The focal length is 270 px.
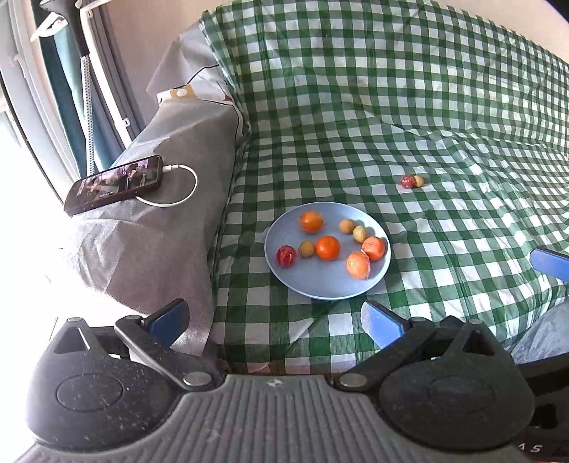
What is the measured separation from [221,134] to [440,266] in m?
0.473

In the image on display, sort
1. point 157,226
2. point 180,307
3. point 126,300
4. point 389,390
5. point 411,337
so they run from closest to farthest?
1. point 389,390
2. point 411,337
3. point 180,307
4. point 126,300
5. point 157,226

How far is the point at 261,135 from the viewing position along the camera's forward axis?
0.691 meters

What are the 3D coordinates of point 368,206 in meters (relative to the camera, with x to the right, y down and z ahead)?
(0.175, -0.061, 0.486)

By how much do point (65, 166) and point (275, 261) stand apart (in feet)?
3.194

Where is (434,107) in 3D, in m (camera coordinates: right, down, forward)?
(0.473, -0.390, 0.623)

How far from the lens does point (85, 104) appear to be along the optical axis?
51.1cm

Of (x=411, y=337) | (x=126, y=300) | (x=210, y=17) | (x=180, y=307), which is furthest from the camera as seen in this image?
(x=210, y=17)

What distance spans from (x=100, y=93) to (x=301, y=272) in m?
0.789

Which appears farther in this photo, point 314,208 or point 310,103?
point 310,103

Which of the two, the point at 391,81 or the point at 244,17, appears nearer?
the point at 244,17

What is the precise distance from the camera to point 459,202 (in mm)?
465

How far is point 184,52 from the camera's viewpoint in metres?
0.589

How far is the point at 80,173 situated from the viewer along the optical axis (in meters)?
0.766

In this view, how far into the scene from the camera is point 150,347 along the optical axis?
0.234ft

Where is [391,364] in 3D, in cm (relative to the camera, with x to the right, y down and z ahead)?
(3.3, 3.6, 6.5)

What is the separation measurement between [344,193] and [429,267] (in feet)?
0.724

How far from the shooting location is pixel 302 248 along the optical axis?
1.327ft

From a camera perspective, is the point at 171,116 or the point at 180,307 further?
the point at 171,116

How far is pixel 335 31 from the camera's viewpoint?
1.758ft

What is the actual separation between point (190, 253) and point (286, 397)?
285 millimetres

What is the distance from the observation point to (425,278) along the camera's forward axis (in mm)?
363

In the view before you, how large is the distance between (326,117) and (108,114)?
2.271ft
